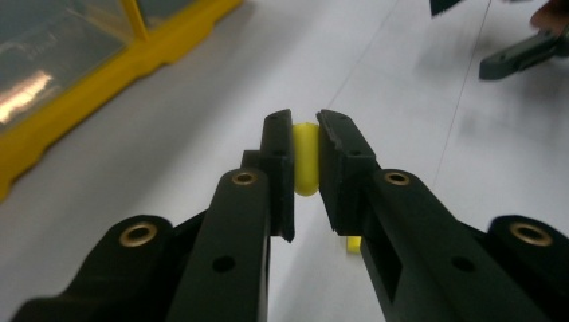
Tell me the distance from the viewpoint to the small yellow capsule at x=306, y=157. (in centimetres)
around 9.9 centimetres

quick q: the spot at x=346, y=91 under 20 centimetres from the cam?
no

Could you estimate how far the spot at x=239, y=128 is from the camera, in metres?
around 0.212 metres

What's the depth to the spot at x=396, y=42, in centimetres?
around 28.9 centimetres

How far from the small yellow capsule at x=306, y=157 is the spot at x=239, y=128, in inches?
around 4.8 inches

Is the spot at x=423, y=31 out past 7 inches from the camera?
yes

